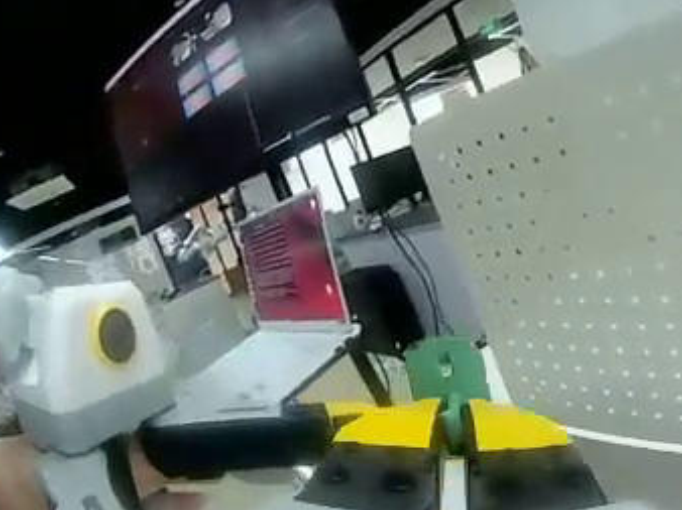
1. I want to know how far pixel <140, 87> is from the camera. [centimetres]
~77.3 centimetres
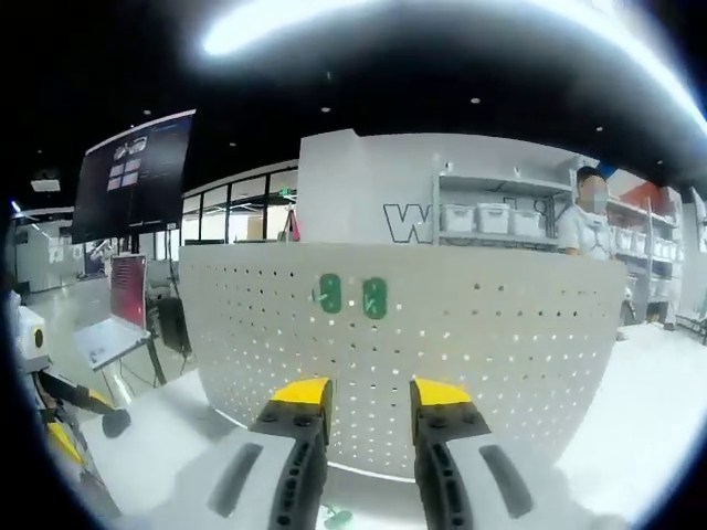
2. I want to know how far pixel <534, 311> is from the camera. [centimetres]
~19.8 centimetres
